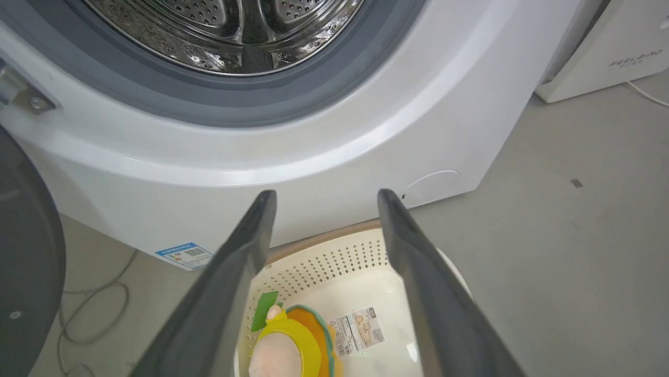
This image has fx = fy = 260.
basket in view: yes
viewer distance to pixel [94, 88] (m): 0.22
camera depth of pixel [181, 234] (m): 0.40
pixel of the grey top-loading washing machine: no grey top-loading washing machine visible
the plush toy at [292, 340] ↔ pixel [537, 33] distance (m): 0.45
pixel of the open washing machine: [335, 157]
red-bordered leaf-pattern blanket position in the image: not in this picture
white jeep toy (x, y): not found
